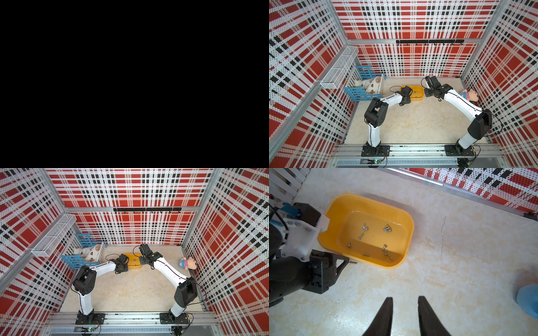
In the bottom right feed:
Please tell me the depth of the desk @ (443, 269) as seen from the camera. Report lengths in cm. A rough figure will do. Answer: ~31 centimetres
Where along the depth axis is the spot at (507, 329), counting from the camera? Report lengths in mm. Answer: ~287 millimetres
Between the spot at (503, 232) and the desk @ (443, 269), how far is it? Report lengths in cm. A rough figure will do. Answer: ~27 centimetres
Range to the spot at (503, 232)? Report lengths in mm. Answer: ~351 millimetres
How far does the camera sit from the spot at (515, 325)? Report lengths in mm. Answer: ~291 millimetres
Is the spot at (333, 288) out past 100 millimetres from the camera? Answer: Yes
